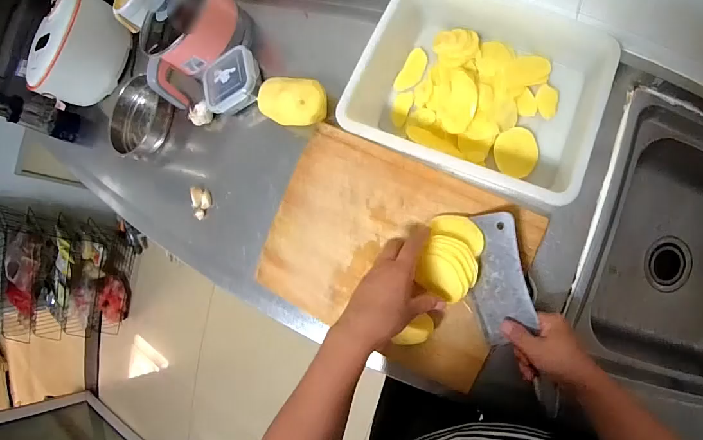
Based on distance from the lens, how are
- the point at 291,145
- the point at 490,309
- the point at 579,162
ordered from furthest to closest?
the point at 291,145 → the point at 490,309 → the point at 579,162

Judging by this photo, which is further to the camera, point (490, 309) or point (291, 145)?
point (291, 145)

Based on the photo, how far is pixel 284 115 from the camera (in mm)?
546

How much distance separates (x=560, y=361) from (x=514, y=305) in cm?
9.3

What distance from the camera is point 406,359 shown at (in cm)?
51.0

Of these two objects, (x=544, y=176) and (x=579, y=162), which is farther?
(x=544, y=176)

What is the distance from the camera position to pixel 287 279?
0.576m

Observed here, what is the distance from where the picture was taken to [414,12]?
0.518m

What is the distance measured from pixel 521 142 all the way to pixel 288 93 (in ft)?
1.097

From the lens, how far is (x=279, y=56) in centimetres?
70.1

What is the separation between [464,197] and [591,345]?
0.928ft

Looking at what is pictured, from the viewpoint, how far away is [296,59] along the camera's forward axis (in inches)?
27.55

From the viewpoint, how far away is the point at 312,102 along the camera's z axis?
54.2 centimetres

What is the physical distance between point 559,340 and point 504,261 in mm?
118

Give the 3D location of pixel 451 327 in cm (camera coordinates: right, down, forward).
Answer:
(12.5, 14.1, 48.8)

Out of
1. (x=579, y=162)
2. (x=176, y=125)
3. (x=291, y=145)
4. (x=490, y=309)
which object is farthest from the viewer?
(x=176, y=125)

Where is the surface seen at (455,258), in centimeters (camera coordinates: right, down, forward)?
(12.3, 4.6, 46.2)

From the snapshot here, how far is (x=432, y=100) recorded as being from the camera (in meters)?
0.524

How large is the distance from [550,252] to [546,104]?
20.3 cm

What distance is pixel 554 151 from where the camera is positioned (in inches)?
18.60

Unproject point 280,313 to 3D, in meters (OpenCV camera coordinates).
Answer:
(-0.114, 0.142, 0.595)

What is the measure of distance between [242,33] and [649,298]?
91.2cm
